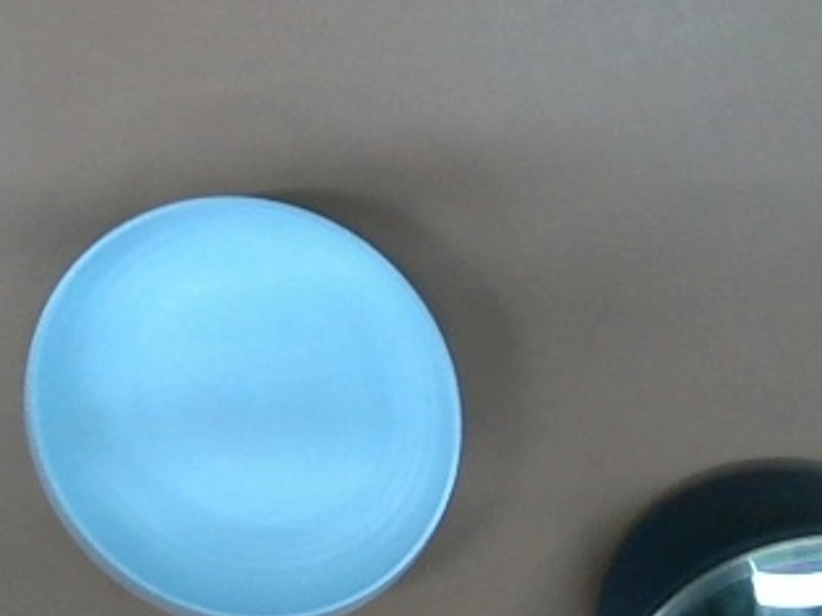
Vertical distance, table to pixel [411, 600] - 0 mm
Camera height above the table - 446 mm
